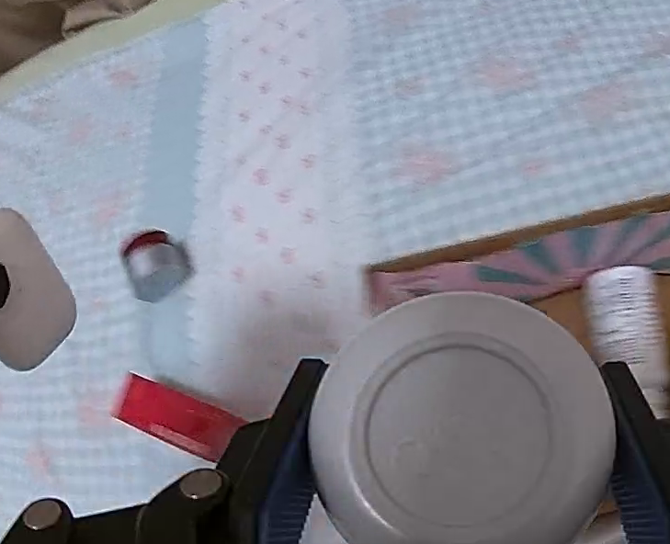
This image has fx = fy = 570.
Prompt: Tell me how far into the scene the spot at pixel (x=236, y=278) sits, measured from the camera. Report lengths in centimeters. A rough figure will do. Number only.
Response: 49

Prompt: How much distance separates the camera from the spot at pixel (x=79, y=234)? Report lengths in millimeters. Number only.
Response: 580

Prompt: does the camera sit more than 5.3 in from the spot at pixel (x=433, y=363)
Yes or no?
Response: No.

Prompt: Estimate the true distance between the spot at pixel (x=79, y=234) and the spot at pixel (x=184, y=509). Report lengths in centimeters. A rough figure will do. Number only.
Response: 57

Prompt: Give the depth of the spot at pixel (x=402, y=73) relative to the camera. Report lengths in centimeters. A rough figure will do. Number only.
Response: 53

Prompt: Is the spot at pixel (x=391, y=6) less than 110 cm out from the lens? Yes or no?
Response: Yes.

